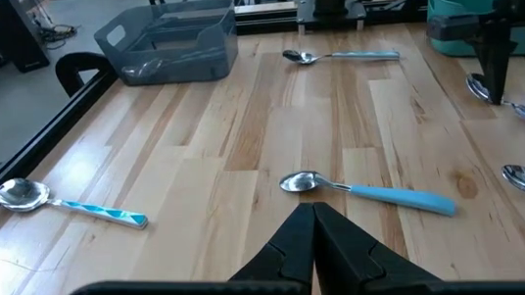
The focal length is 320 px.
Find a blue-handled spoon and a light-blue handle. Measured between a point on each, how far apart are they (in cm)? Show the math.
Blue-handled spoon: at (302, 180), depth ≈ 30.9 cm
Light-blue handle: at (424, 200), depth ≈ 27.2 cm
Gap in the image plane ≈ 10.5 cm
Depth gap = 30.9 − 27.2 = 3.7 cm
Straight-line distance = √(gap in the image plane² + depth gap²) = √(10.5² + 3.7²) = 11.1 cm
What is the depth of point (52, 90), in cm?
257.9
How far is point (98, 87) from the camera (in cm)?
49.8
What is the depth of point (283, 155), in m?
0.349
